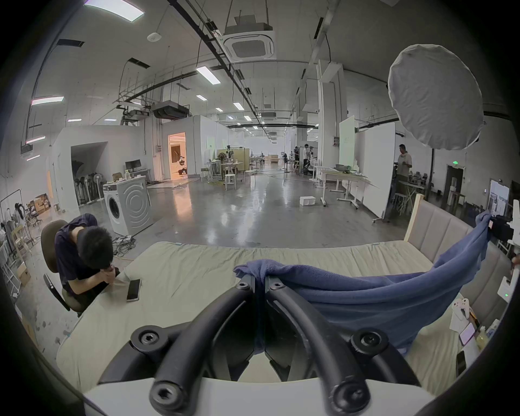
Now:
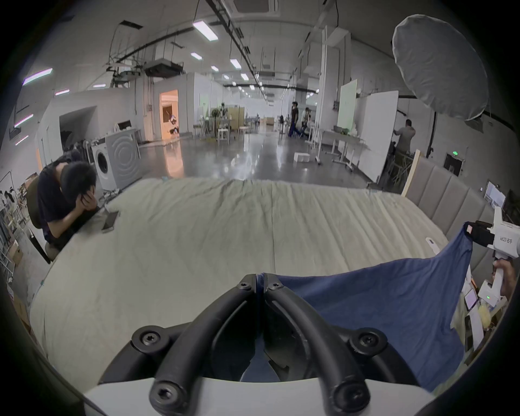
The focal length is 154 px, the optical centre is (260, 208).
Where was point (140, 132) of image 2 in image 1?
[150, 172]
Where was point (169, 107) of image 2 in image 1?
[177, 147]
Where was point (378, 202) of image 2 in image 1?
[379, 257]
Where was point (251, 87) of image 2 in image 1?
[254, 127]
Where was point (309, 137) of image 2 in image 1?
[313, 175]
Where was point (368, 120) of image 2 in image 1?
[368, 155]
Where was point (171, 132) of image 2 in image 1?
[179, 172]
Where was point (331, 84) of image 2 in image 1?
[330, 119]
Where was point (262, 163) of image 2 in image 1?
[269, 209]
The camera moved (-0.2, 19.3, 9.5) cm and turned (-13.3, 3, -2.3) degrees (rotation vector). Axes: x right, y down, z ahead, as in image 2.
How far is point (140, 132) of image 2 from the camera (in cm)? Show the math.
In image 1: (150, 172)
Lens distortion: too large to triangulate
Depth by eye ≈ 485.9 cm
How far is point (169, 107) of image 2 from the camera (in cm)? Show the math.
In image 1: (177, 147)
Lens distortion: too large to triangulate
Depth by eye ≈ 516.2 cm
